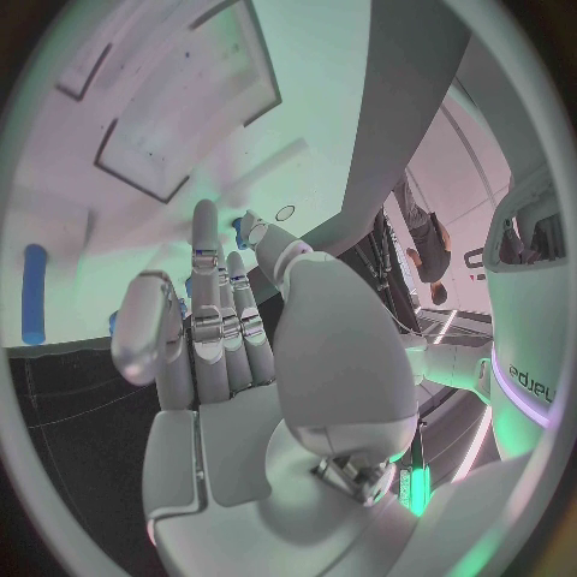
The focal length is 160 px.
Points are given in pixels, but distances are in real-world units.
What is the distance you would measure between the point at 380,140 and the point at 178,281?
0.835 feet

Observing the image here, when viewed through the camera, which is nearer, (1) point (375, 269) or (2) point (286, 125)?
(2) point (286, 125)

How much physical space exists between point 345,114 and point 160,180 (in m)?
0.121

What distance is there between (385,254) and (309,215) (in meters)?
0.566

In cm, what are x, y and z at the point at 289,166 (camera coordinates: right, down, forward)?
(0.5, -7.3, 10.9)

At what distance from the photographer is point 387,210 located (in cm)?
209.7

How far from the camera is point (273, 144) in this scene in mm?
86

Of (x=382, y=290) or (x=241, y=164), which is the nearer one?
(x=241, y=164)

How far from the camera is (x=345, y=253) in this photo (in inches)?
26.20

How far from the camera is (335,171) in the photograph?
14.3 cm

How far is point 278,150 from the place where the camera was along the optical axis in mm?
92

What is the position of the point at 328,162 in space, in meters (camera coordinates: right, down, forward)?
(0.042, -0.091, 0.126)

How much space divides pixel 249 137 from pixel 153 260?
110mm

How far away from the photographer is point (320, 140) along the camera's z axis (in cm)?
9.9

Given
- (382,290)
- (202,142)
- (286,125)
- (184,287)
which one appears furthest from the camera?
(382,290)

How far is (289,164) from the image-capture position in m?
0.107

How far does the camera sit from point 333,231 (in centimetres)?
32.7

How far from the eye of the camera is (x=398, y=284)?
129.0cm

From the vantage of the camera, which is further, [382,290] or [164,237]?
[382,290]

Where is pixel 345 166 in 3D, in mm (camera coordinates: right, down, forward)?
(66, -101, 143)

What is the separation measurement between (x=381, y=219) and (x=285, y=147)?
64.3 cm

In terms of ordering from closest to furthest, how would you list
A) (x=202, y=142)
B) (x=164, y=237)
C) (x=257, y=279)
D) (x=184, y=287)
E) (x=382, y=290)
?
(x=202, y=142) → (x=164, y=237) → (x=184, y=287) → (x=257, y=279) → (x=382, y=290)

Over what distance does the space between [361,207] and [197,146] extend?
303 millimetres
